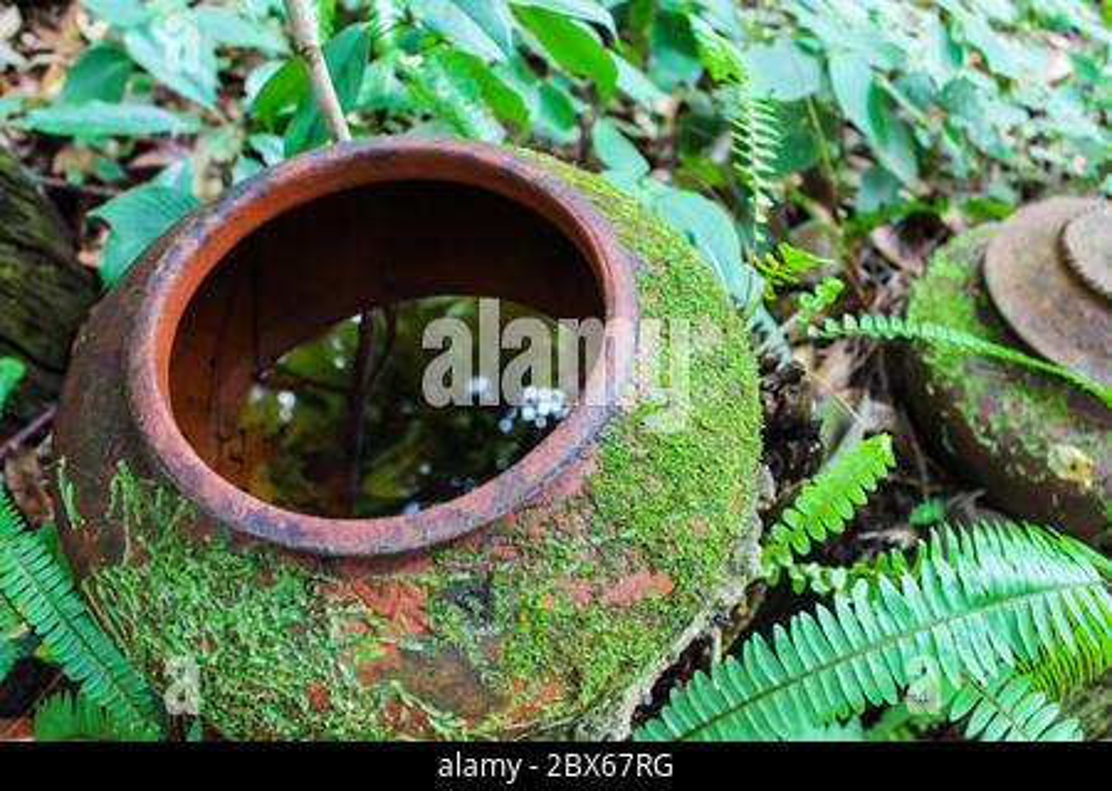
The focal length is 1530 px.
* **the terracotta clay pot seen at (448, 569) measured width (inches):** 16
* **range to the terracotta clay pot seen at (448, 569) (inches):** 33
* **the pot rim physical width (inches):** 12
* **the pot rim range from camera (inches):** 38
